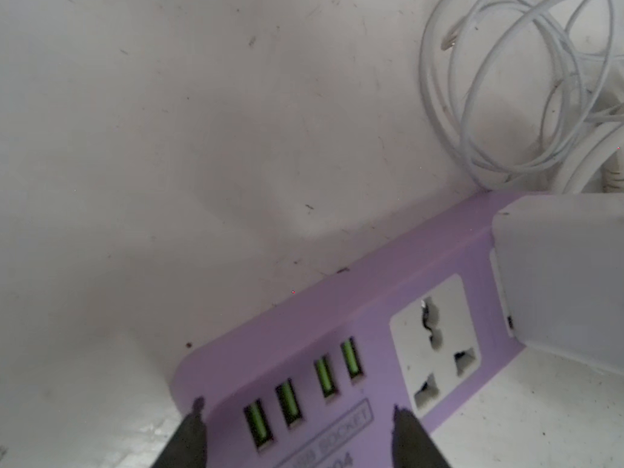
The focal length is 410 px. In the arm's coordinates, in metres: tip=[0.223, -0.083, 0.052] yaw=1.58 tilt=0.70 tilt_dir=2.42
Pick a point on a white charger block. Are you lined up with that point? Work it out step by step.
White charger block: pixel (597, 258)
Where the gripper would land, going straight down: (267, 406)
Offset right in the image: about 0.086 m
Offset up in the image: about 0.034 m
Image right, in the arm's axes = (cos(yaw), sin(yaw)) = (cos(1.58), sin(1.58)) = (-0.009, 1.000)
Image up, in the arm's axes = (-sin(yaw), cos(yaw)) = (-1.000, -0.009)
Move = offset right * image right + offset up * image up = 0.086 * (-0.009, 1.000) + 0.034 * (-1.000, -0.009) = (-0.035, 0.086) m
Goal = tip + move = (0.223, -0.083) + (-0.035, 0.086) = (0.188, 0.003) m
Distance to move = sqrt((-0.035)^2 + 0.086^2) = 0.093 m
Lined up (within 0.02 m)? 0.093 >= 0.02, so no
